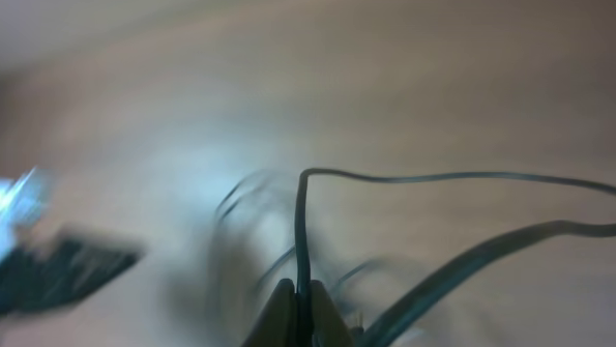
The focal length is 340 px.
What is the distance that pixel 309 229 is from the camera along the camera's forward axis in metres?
0.394

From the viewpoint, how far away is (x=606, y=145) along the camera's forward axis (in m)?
0.316

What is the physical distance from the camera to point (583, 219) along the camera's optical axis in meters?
0.307

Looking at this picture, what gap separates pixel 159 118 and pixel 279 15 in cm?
24.5

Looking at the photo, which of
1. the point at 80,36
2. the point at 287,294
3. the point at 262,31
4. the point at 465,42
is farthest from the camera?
the point at 80,36

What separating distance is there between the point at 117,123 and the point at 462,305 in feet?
1.863

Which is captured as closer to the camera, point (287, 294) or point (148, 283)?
point (287, 294)

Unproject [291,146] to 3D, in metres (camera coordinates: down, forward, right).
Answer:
(-0.035, 0.431, -0.022)

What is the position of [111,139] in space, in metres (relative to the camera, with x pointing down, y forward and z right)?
(-0.057, 0.555, -0.331)

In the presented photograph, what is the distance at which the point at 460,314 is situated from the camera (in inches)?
12.59

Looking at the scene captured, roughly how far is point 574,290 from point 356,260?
19.4cm

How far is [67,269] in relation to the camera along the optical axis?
0.926 ft

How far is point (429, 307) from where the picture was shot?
33.6cm

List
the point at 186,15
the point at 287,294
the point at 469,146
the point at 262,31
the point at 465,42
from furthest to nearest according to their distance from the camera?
1. the point at 186,15
2. the point at 262,31
3. the point at 465,42
4. the point at 469,146
5. the point at 287,294

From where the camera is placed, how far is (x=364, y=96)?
41.4cm

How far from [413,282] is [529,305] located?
3.95 inches

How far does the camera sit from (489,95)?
14.32 inches

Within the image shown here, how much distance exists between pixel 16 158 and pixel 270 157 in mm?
556

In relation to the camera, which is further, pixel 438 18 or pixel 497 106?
pixel 438 18

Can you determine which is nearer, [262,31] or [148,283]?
[148,283]

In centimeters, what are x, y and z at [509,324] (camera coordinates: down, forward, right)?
(13.7, 30.5, 18.2)

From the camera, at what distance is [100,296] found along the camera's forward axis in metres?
0.474

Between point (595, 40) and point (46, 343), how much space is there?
31.27 inches
